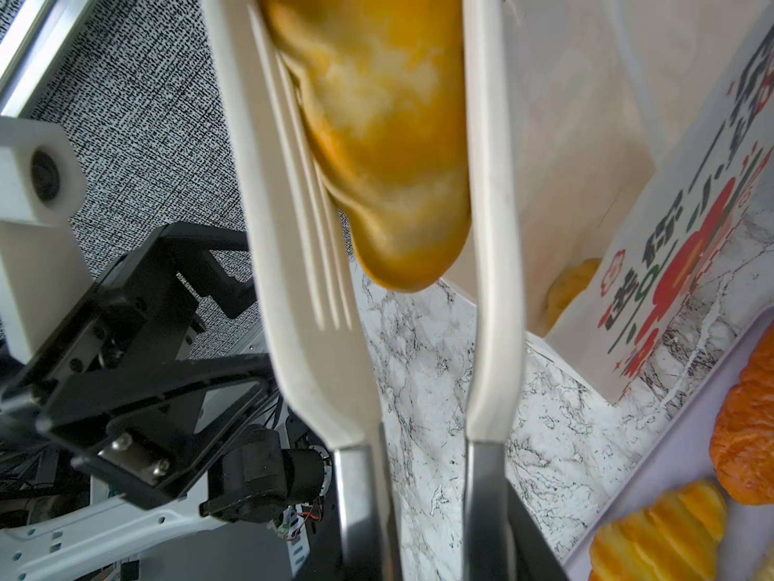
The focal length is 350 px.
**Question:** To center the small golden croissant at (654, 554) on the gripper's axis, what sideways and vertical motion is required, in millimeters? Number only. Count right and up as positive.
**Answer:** [162, -181]

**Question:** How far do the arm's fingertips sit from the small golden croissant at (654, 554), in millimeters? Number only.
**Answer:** 257

